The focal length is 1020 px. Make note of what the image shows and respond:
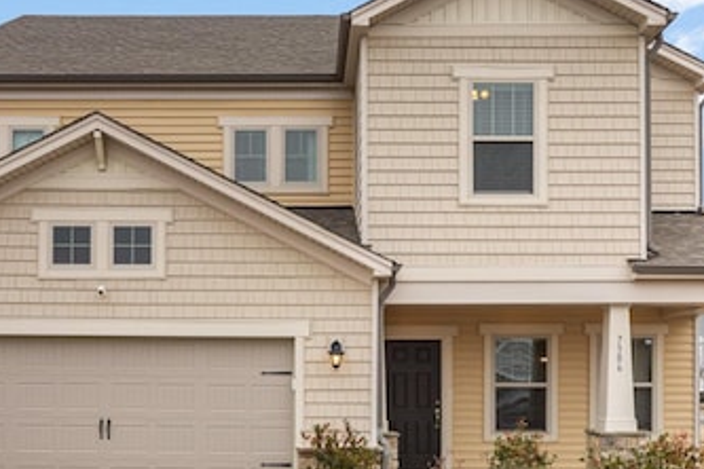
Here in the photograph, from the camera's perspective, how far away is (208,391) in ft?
40.0

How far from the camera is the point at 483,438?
48.9 ft

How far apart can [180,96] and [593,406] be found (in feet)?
24.8

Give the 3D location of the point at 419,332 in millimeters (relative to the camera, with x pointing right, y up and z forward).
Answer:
(978, -1432, 14941)

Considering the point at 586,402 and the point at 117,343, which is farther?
the point at 586,402

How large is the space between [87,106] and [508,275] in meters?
6.67

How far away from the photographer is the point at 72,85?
48.7 feet

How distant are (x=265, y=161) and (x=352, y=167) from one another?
50.5 inches

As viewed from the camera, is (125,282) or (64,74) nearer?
(125,282)

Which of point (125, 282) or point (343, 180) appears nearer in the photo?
point (125, 282)

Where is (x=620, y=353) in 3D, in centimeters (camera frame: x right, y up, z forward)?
(332, -148, 1286)

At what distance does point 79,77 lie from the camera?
48.1ft

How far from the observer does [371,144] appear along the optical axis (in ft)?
41.6

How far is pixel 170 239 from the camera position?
12.1 m

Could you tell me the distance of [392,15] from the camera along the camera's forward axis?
503 inches

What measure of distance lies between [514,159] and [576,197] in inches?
35.2

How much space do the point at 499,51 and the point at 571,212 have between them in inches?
86.9

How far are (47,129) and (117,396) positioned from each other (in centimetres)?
470

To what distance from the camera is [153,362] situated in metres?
12.2

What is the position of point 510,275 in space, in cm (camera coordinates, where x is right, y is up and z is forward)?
(196, -51, 1276)

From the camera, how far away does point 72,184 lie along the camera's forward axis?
12.1 m
